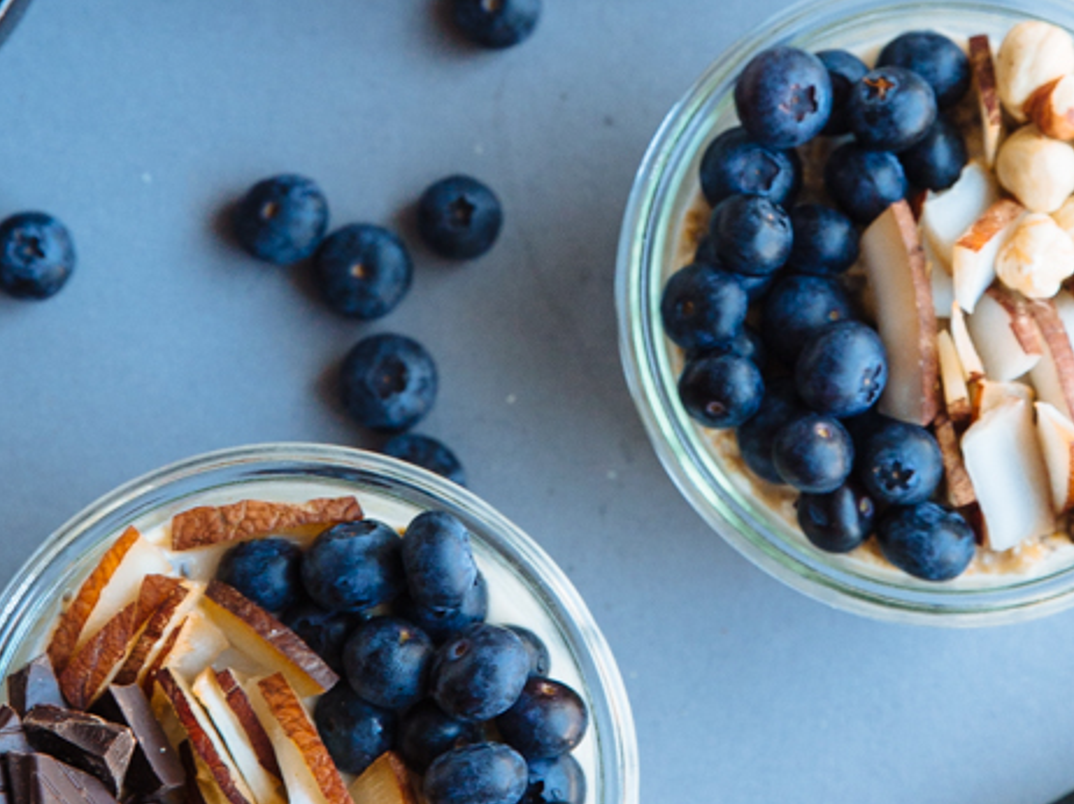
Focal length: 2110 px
[request] How distant is the spot at (63, 317) from the glass jar near (598, 751)? Round it. Write numbers in words.
[reply] twelve centimetres
[request] Depth-wise, the spot at (605, 365) or the overnight oats near (289, 793): which comes first?
[reply] the overnight oats near (289, 793)
[request] Estimate depth: the blueberry pile near (800, 298). Round it. Write numbers in words.
[reply] thirty-four centimetres
[request] Find the depth of the glass jar near (598, 751). Round it. Write numbers in words.
[reply] thirty-five centimetres
[request] How far does the camera sit from the spot at (882, 238)? Round it. Write numbers in words.
[reply] thirty-four centimetres
[request] Estimate the true distance between the overnight oats near (289, 793) and the blueberry pile near (800, 298). Round it. Write numbers in words.
[reply] eleven centimetres
[request] How much is the distance from the spot at (605, 365) to the spot at (882, 238)? Round it. Write numbers in words.
[reply] six centimetres
[request] what depth is the spot at (38, 491) at
Round it. Write numbers in words.
[reply] thirty-seven centimetres
